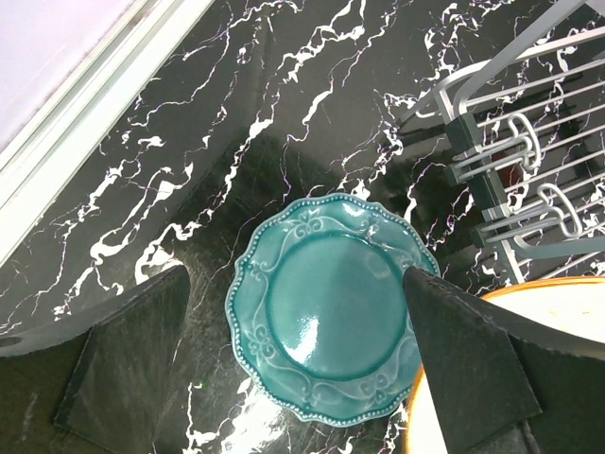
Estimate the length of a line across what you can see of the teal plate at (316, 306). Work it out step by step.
Physical span ~ 20.3 cm
Opposite edges: (305, 420), (349, 196)
Span in the image = sqrt((349 - 305)**2 + (420 - 196)**2) = 228 px
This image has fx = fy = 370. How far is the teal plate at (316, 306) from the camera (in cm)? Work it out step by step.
Depth = focal length * physical span / span in the image = 370 * 20.3 / 228 = 32.9 cm
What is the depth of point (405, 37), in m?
0.420
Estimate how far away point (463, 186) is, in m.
0.405
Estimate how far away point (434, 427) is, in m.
0.207
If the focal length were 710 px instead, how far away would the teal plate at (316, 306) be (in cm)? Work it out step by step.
Depth = focal length * physical span / span in the image = 710 * 20.3 / 228 = 63.2 cm
